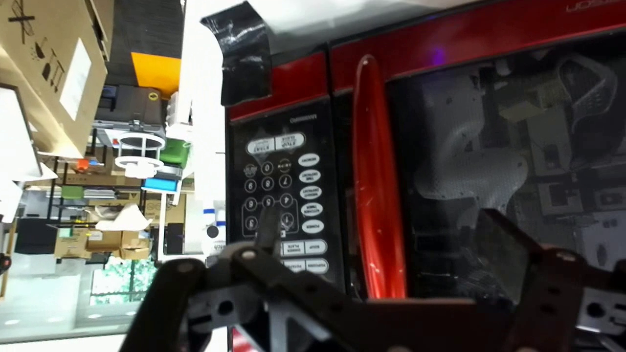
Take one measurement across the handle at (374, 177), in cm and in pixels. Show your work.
True size ≈ 2.8 cm
Endpoints: (353, 180), (397, 175)
Size in pixels = sqrt((397 - 353)^2 + (180 - 175)^2) = 44 px
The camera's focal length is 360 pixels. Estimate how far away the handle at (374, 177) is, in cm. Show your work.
Depth = focal length * true size / size in pixels = 360 * 2.8 / 44 = 22.9 cm
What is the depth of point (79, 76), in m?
1.144
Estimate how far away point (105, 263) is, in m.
4.533
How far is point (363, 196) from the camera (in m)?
0.230
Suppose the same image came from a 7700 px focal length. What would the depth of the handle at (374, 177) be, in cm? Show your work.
Depth = focal length * true size / size in pixels = 7700 * 2.8 / 44 = 490.0 cm
